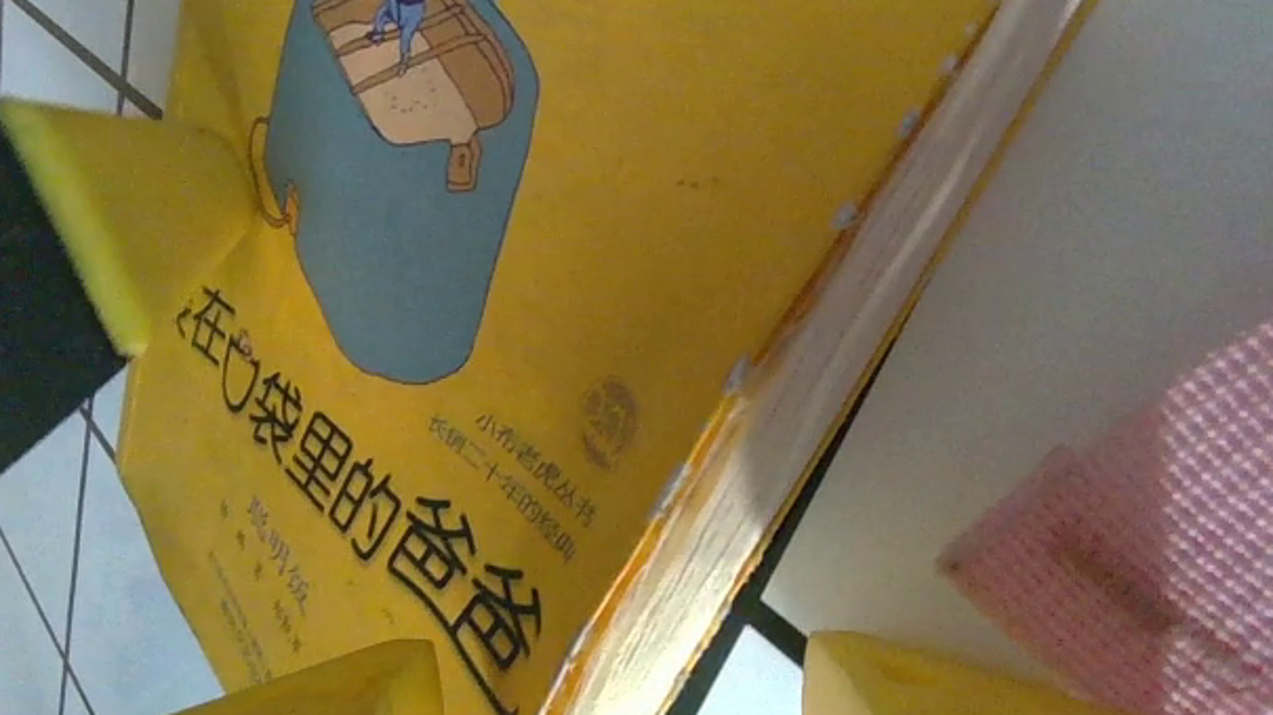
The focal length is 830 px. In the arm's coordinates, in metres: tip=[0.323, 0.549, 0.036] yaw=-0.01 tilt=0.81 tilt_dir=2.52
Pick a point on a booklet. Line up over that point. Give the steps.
Booklet: at (769, 133)
Spot straight below the gripper: (617, 679)
Error right in the image ≈ 0.021 m
Error up in the image ≈ 0.057 m
Image right, in the arm's axes = (cos(yaw), sin(yaw)) = (cos(-0.01), sin(-0.01)) = (1.000, -0.010)
Image up, in the arm's axes = (-sin(yaw), cos(yaw)) = (0.010, 1.000)
Move = error right × image right + error up × image up = 0.021 × (1.000, -0.010) + 0.057 × (0.010, 1.000) = (0.022, 0.057) m
New position = tip + move = (0.323, 0.549) + (0.022, 0.057) = (0.345, 0.606) m
Distance to move = √(0.022² + 0.057²) = 0.061 m
Lined up to begin with (within 0.02 m)? 0.061 ≥ 0.02, so no
